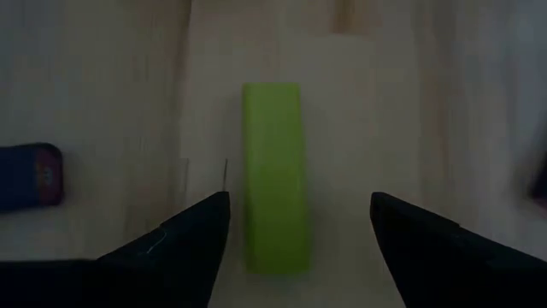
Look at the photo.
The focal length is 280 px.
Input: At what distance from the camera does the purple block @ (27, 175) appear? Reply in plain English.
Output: Depth: 9.9cm.
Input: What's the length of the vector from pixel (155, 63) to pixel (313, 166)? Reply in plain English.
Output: About 8.4cm.
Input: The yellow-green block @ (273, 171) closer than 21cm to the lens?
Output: yes
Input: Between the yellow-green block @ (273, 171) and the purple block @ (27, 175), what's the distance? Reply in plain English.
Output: That's roughly 8.9cm.
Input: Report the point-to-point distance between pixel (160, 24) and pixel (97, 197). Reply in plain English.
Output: Somewhere around 8.1cm.
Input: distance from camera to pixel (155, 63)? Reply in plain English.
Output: 12.3cm or so.
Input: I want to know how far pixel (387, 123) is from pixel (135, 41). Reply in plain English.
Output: 12.1cm or so.
